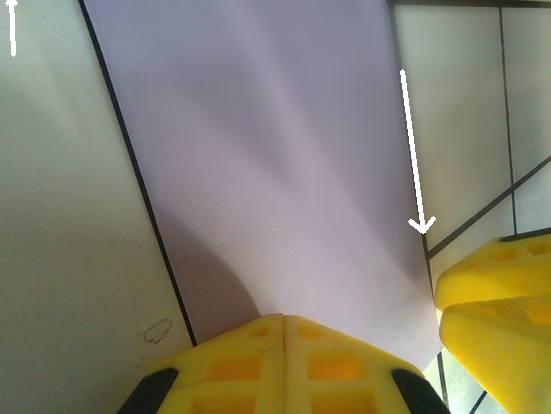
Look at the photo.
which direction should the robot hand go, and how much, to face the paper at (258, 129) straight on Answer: You'd go 5 millimetres left and 51 millimetres up.
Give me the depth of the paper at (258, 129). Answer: 89 millimetres from the camera.
